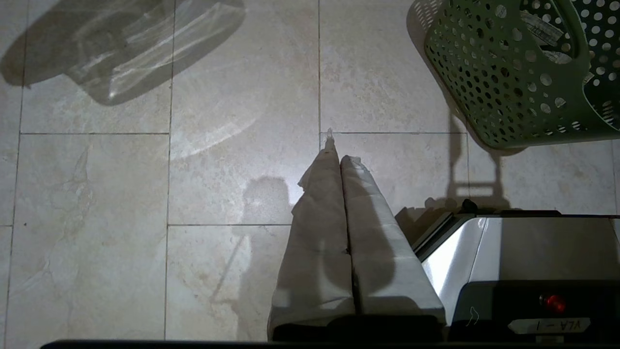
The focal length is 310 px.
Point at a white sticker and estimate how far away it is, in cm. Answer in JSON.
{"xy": [571, 325], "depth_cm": 43.2}
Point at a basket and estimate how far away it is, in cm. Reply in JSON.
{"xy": [533, 85], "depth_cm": 45.4}
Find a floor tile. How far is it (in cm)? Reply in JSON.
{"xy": [89, 257], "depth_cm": 67.1}
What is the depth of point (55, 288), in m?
0.665
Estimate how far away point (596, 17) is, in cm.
56.5
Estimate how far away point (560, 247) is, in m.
0.435
